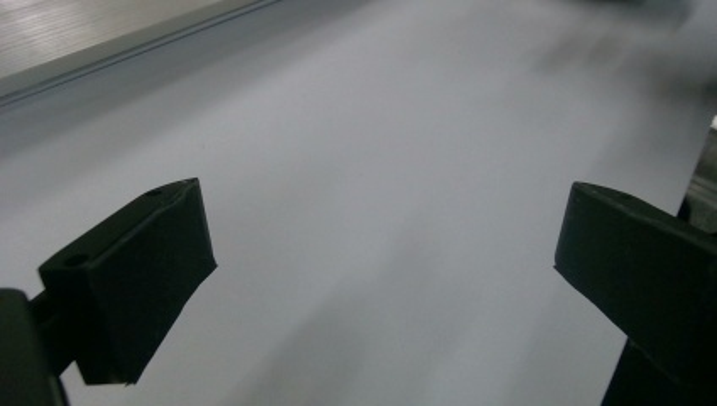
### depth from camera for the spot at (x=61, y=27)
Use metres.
Maybe 0.230 metres.

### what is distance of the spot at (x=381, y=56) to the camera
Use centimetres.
26.3 centimetres.

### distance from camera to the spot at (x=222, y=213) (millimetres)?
Approximately 173 millimetres.

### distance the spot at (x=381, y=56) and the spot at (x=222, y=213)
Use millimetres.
It's about 163 millimetres.

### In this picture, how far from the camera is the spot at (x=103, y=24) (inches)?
Estimated at 9.3 inches.

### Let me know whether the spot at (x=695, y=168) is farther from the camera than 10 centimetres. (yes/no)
yes

